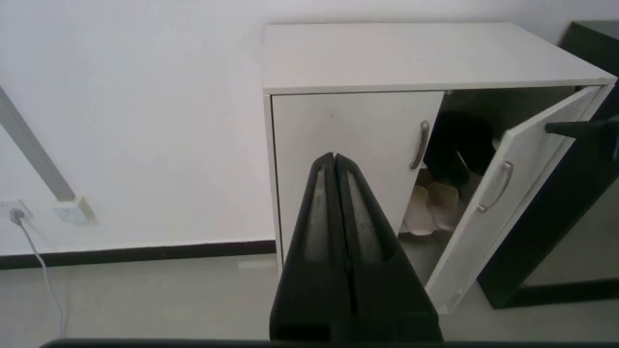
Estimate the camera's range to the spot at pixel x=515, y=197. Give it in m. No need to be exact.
approx. 0.61 m
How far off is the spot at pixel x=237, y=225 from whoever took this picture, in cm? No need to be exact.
approx. 103 cm
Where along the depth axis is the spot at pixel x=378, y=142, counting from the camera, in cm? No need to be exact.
approx. 50 cm
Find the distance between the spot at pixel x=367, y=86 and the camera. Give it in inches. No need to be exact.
approx. 17 in
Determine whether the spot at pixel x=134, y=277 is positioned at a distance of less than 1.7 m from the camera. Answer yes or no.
yes
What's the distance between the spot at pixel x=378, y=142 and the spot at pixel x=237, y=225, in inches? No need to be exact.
approx. 26 in
